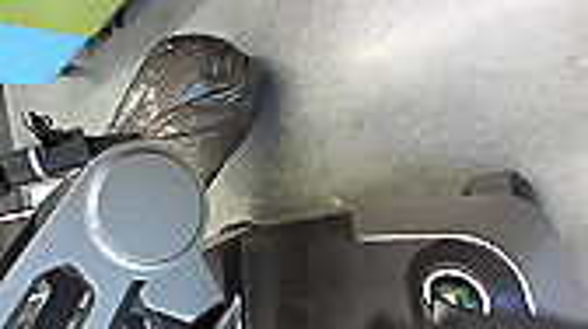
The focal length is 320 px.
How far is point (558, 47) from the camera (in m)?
0.435
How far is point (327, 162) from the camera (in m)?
0.687
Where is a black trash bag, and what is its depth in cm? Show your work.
Location: (187, 103)
Edge pixels: (141, 72), (246, 128)
Span in the image = √((246 − 141)² + (128 − 72)²) = 119 px
Physical span ≈ 22.6 cm
Distance from the camera = focal length × physical span ÷ span in the image = 320 × 22.6 ÷ 119 = 60.8 cm
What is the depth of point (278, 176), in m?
0.780
